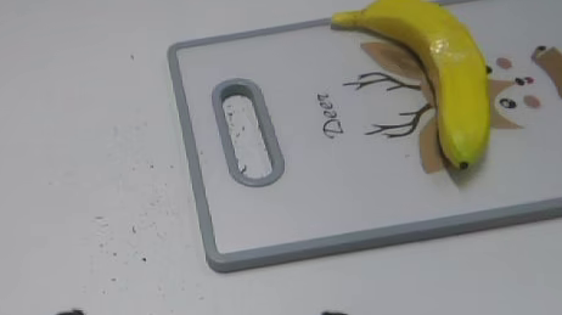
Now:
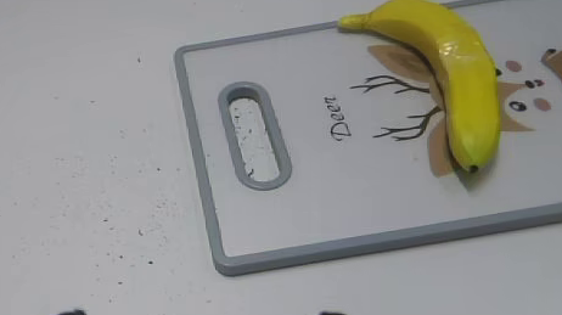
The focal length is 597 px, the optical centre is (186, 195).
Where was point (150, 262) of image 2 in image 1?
[143, 258]
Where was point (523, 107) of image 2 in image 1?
[513, 104]
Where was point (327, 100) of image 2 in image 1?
[320, 97]
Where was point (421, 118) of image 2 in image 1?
[412, 115]
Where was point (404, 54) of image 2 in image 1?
[396, 51]
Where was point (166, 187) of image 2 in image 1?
[159, 185]
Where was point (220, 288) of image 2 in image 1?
[213, 285]
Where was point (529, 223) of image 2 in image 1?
[519, 219]
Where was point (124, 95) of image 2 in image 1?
[117, 92]
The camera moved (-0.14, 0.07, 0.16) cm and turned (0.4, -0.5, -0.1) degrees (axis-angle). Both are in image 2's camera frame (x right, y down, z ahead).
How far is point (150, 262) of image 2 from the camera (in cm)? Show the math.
In image 1: (143, 258)
Lens distortion: small
Without the rotation = (143, 258) rotated by (-0.4, 0.5, 0.1) degrees = (148, 262)
Disparity in x = 148 − 150 = -2 px, too small to triangulate
Depth ≈ 39.1 cm
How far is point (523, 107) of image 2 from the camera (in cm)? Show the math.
In image 1: (513, 104)
Lens distortion: small
Without the rotation = (513, 104) rotated by (-0.4, 0.5, 0.1) degrees = (520, 108)
Disparity in x = 520 − 523 = -3 px, too small to triangulate
Depth ≈ 43.7 cm
